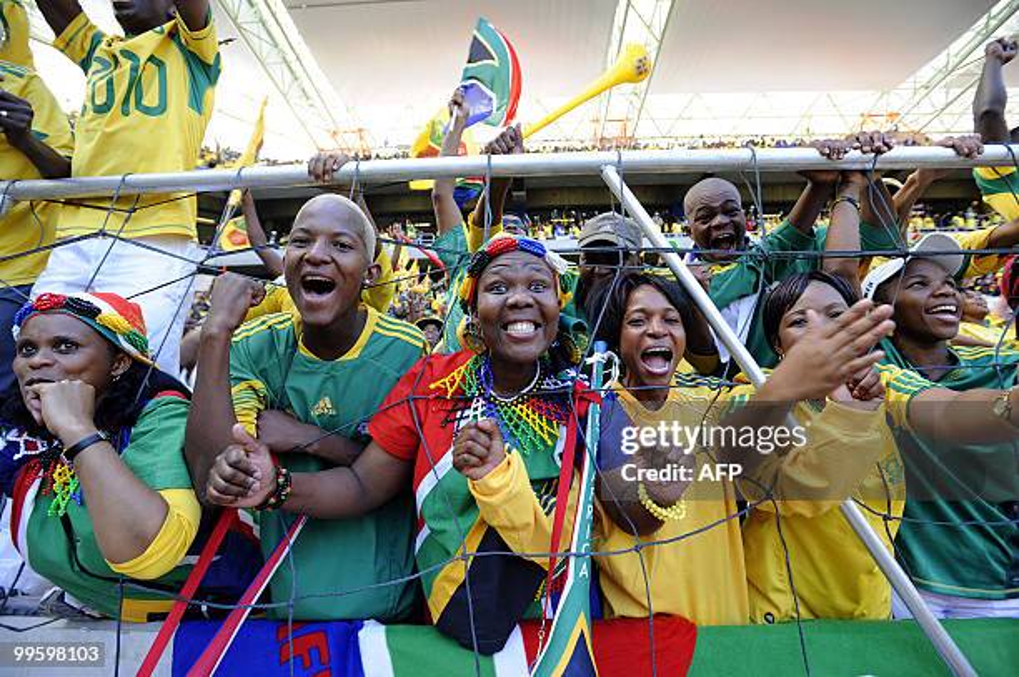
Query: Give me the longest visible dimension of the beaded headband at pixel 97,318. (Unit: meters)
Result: 0.20
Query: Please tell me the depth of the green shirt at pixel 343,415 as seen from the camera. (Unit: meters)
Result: 1.33
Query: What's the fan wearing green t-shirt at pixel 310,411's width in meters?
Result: 0.45
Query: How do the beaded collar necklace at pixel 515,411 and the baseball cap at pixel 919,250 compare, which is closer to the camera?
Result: beaded collar necklace
